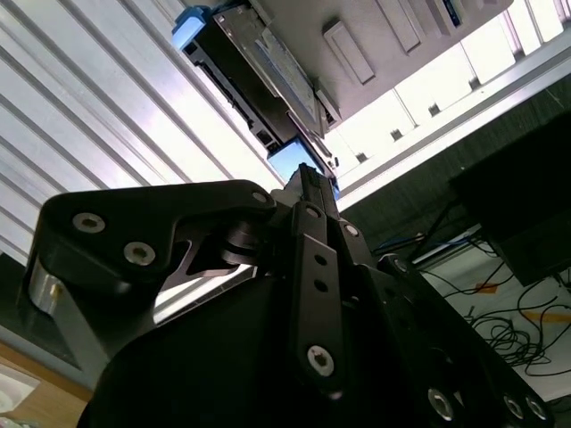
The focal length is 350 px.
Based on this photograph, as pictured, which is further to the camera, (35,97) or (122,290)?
(35,97)

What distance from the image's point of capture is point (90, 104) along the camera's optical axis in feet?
1.088

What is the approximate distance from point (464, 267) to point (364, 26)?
1.233 m

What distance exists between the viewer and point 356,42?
28.8 centimetres

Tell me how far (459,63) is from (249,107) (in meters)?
0.227

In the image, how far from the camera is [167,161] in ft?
1.189

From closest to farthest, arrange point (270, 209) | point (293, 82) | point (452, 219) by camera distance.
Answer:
point (270, 209), point (293, 82), point (452, 219)

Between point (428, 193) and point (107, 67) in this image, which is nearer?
point (107, 67)

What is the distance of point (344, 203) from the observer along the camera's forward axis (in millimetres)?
385

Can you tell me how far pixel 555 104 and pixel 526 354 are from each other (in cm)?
106.5

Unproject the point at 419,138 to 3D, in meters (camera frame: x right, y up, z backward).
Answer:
(0.132, 0.072, -0.344)

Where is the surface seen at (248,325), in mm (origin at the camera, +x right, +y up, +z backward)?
(-7, -23, -72)

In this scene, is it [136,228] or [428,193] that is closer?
[136,228]

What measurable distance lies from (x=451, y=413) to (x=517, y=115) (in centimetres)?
134.3

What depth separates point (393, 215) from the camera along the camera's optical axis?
1.364m

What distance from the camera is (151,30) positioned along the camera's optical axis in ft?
0.977

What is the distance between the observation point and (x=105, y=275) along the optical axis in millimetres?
69

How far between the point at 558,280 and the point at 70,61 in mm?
1622

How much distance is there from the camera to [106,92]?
32.5 centimetres

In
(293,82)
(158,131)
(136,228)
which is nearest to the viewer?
(136,228)

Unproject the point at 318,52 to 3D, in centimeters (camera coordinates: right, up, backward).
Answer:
(2.9, 13.3, -29.2)

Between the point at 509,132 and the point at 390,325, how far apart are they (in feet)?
4.409

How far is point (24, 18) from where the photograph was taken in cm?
29.4
